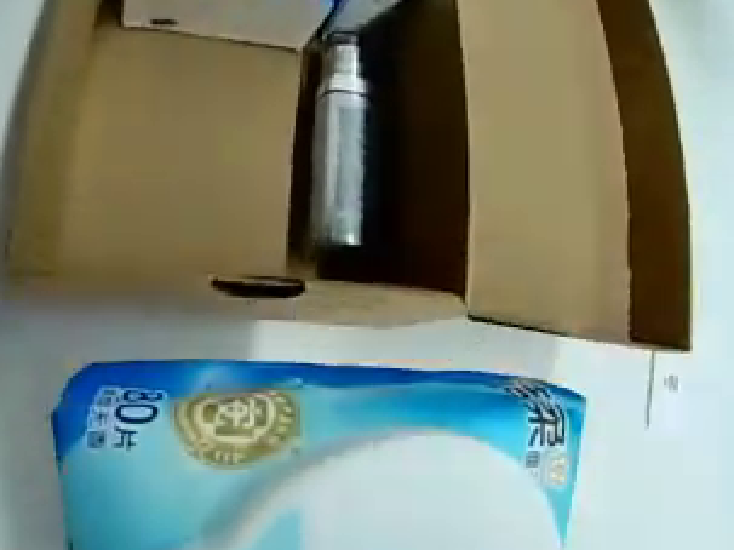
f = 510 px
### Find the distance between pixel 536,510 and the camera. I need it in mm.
69 millimetres

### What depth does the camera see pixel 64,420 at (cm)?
6.6 centimetres

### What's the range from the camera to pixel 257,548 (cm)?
5.7 centimetres

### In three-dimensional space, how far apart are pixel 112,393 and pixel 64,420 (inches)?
0.4 inches

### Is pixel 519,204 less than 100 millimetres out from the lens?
no

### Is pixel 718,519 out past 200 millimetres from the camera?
yes

